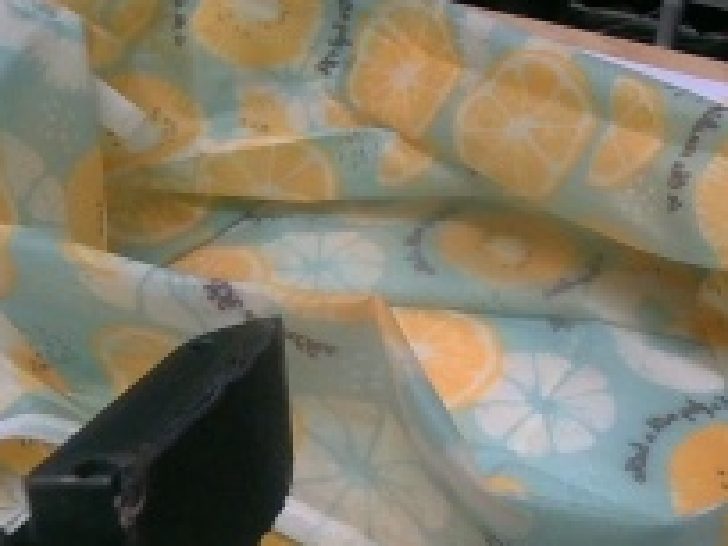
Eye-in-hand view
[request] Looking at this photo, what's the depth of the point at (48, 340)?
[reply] 7.3 inches
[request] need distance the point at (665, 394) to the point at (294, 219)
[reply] 5.6 inches
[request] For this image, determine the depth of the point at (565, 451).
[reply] 8.0 inches
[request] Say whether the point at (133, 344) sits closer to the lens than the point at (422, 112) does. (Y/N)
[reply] Y
